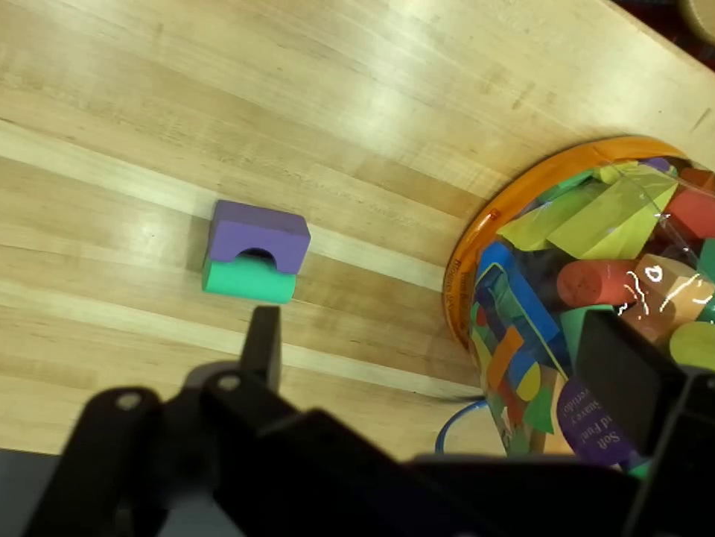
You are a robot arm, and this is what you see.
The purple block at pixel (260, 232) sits 42.4 cm from the camera.
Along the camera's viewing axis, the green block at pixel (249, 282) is 44.6 cm out.
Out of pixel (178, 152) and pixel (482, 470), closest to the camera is pixel (482, 470).
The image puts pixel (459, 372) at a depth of 63.2 cm.
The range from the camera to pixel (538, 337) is 43.0 cm.
